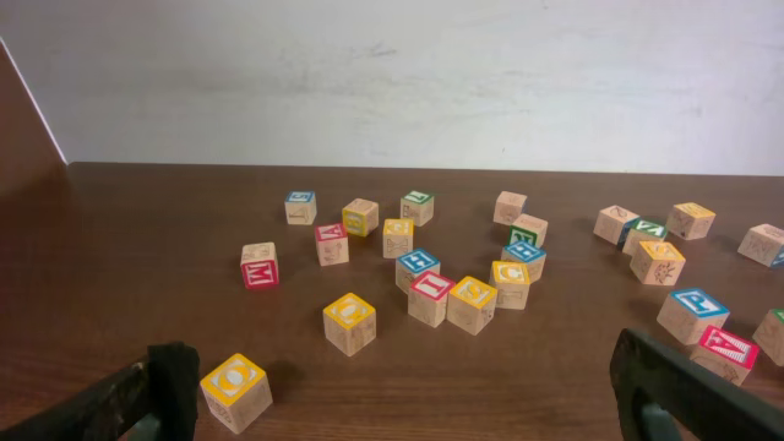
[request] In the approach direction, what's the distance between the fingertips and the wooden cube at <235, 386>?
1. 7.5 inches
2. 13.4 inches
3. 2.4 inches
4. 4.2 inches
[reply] 4
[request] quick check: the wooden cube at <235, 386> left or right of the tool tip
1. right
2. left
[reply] 2
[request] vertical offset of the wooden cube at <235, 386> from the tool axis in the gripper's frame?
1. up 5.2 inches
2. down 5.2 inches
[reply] 2
